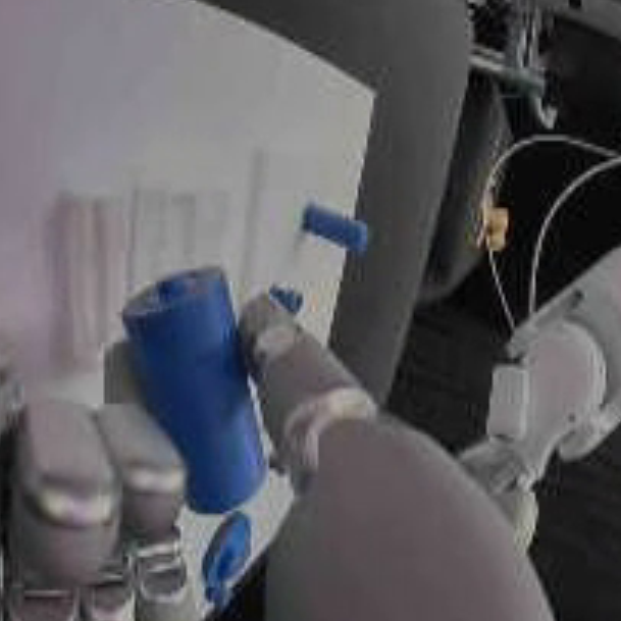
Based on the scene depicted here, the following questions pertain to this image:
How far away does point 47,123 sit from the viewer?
0.119m

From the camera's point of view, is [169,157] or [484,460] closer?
[169,157]

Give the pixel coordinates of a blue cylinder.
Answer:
[194,386]

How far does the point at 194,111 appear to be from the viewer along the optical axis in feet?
0.580

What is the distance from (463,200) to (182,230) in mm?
1378

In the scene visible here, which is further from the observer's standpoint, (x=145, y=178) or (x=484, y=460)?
(x=484, y=460)

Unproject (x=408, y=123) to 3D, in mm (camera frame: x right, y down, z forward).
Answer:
(109, -164, 450)

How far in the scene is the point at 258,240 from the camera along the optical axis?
9.50 inches

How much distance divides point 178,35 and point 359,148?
20.4cm

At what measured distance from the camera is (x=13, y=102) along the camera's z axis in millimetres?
106

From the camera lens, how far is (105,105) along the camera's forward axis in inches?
5.41

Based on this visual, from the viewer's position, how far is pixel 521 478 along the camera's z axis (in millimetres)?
340

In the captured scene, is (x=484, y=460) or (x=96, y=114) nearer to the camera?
(x=96, y=114)

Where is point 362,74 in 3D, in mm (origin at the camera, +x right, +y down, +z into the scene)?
(45, -149, 322)

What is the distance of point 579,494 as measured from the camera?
62.93 inches

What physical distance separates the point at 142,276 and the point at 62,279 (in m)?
0.040

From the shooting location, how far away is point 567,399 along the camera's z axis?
0.325 m

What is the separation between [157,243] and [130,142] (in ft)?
0.127
